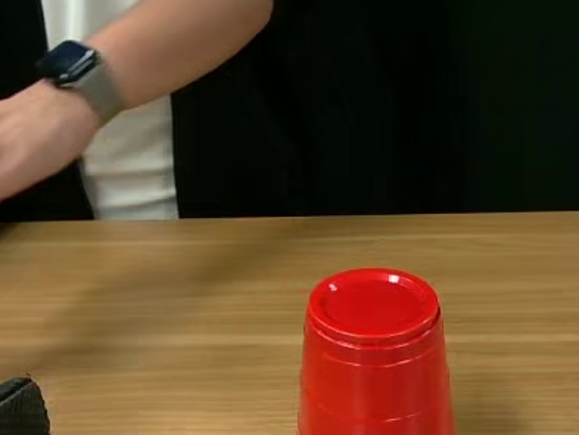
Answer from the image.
Input: Tell me the distance from the viewpoint to the spot at (65, 90). Report lengths in m. Digits only.
Output: 0.413
Input: How far back from the lens is the spot at (220, 108) (m)? Digits only.
Output: 0.651
Input: What's the front-to-back distance from the spot at (335, 416) to the spot at (75, 326), relative to the camera (m)? Digits only.
Output: 0.220
Input: From the camera, how far is the spot at (229, 127) (m)? Digits only.
Output: 0.661
Input: What's the distance between the spot at (481, 186) and the spot at (65, 90) (m)? Digits only.
Output: 0.605
Input: Depth to the spot at (481, 186), please. Report lengths in m. Digits only.
Output: 0.825
Input: What's the depth of the spot at (206, 170) in this frame (m)? Digits only.
Output: 0.683
